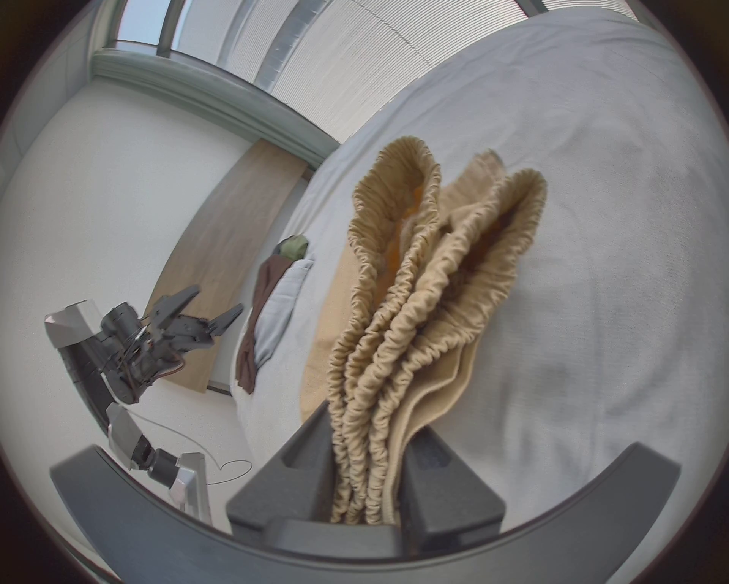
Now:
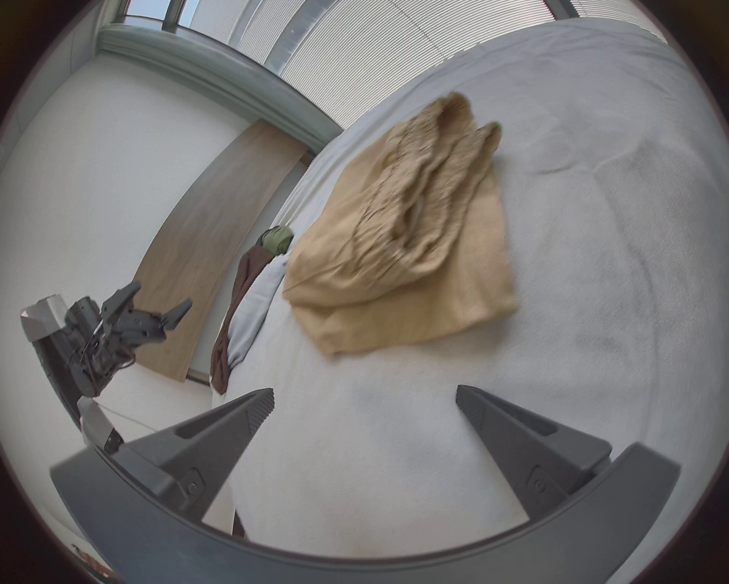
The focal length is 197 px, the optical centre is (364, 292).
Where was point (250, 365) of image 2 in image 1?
[280, 359]
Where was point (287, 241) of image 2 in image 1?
[304, 247]
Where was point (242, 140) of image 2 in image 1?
[245, 160]
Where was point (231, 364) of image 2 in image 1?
[259, 363]
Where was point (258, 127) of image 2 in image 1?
[260, 147]
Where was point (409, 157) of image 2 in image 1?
moved
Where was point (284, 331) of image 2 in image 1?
[315, 318]
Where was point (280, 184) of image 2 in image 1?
[286, 199]
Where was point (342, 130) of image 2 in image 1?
[339, 144]
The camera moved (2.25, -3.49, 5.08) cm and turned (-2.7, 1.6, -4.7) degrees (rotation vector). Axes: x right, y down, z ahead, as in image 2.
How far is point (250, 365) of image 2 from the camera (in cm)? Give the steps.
In image 1: (280, 359)
Lens distortion: too large to triangulate
Depth by eye: about 32.6 cm
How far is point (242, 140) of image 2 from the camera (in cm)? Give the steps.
In image 1: (245, 160)
Lens distortion: too large to triangulate
Depth by eye: about 84.4 cm
